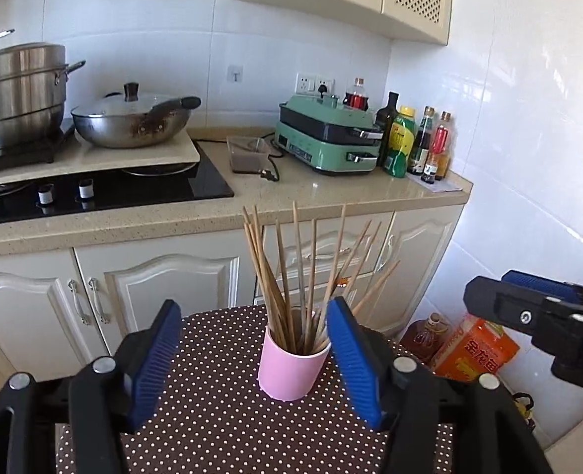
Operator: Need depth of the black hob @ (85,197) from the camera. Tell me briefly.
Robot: 21.8 inches, roughly.
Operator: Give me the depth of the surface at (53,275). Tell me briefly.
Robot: 19.2 inches from the camera.
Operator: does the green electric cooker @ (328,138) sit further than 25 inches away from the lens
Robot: yes
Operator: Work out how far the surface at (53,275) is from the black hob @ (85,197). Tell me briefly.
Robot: I'd say 7.3 inches.
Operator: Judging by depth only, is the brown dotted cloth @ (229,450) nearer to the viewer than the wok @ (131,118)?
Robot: yes
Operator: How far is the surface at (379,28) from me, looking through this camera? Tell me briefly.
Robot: Its depth is about 39.0 inches.
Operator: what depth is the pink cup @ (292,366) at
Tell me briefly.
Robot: 13.0 inches or so.
